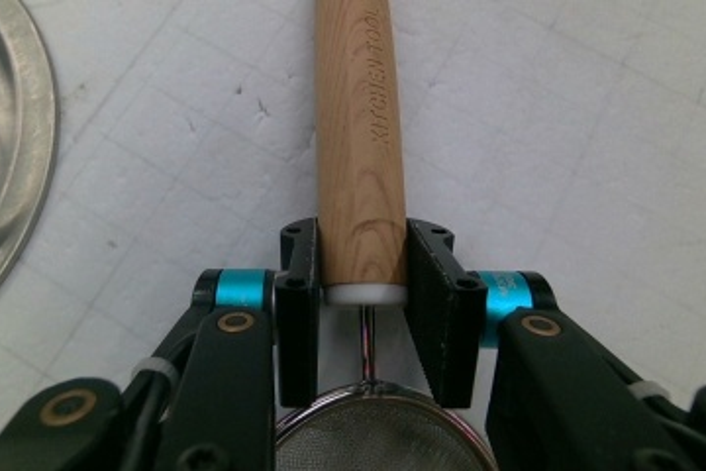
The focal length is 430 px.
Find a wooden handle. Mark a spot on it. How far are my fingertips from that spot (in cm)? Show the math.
Where the fingertips would meet: pixel (358, 263), depth: about 11.4 cm
Wooden handle: pixel (357, 103), depth: about 8.8 cm
Forward = object depth - fingertip depth = 8.8 - 11.4 = -2.6 cm
Right of the fingertips: about -0.2 cm
Down from the fingertips: about -3.5 cm
Straight-line distance = sqrt(forward^2 + right^2 + down^2) = sqrt((-2.6)^2 + (-0.2)^2 + (-3.5)^2) = 4.4 cm
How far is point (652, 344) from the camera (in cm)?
11.2
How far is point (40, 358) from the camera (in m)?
0.105
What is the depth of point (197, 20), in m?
0.126
